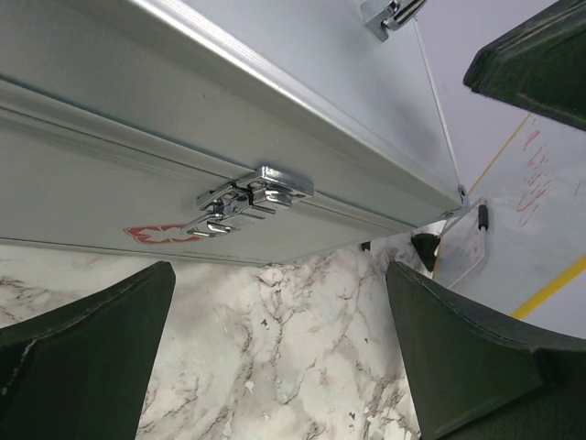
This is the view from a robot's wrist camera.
Less than 0.2 m between the lens and the spot at pixel 471,258? nope
How far is the chrome latch seen at 253,201 from where the picture was taken? approximately 0.130 m
Could you tell me how far apart the red emblem seen at 157,235 and the chrome latch seen at 253,201 really are? approximately 0.075 m
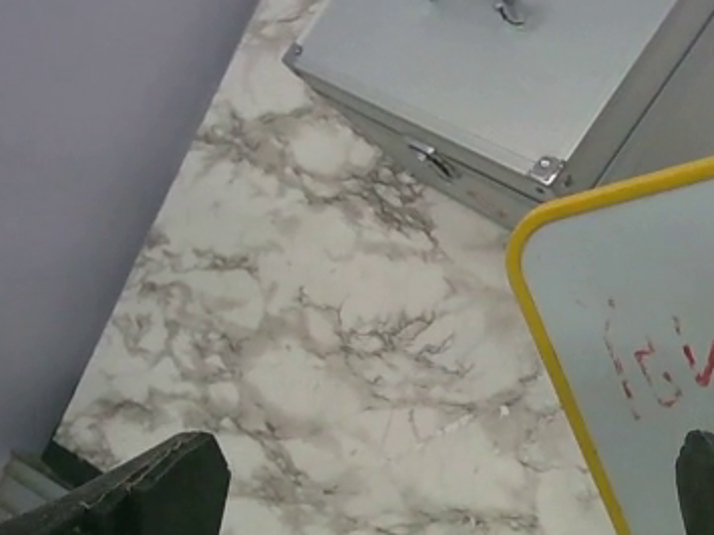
Less than 0.2 m between the lens and the kit seen at 531,43? nope
How far is the spot at pixel 1,389 from where the picture was taken? approximately 0.842 m
Could you tell me how far apart the kit seen at 531,43 and the spot at pixel 59,334 really are? approximately 0.632 m
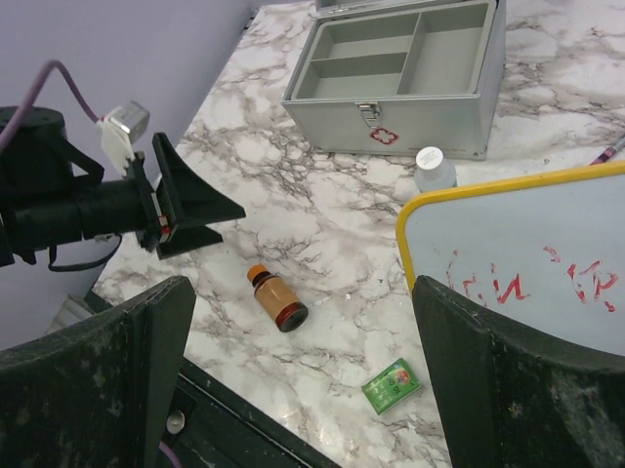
Less than 0.1 m between the lens and the yellow-framed whiteboard seen at 527,253? nope
How far is the spot at pixel 450,142 from where the picture was taken? approximately 0.477 m
Could you tell me how far apart the yellow-framed whiteboard seen at 527,253 and the grey divided tray seen at 410,58 really are? approximately 0.327 m
